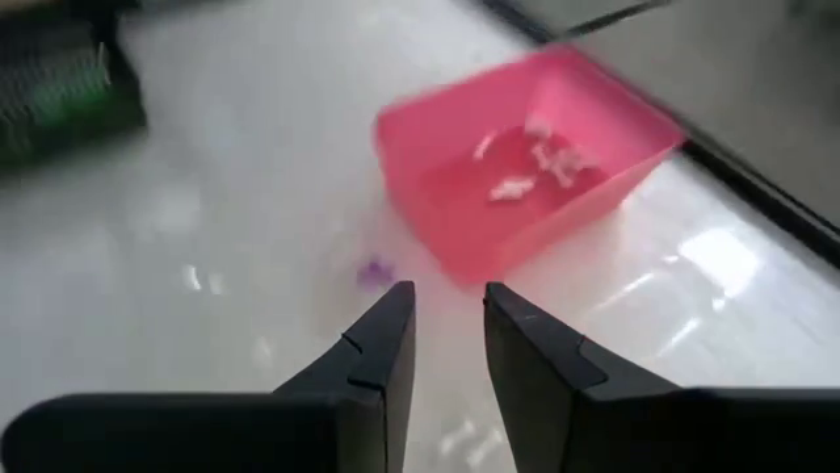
distance, fingertips to the pink bin at pixel column 538, row 172: 26 centimeters
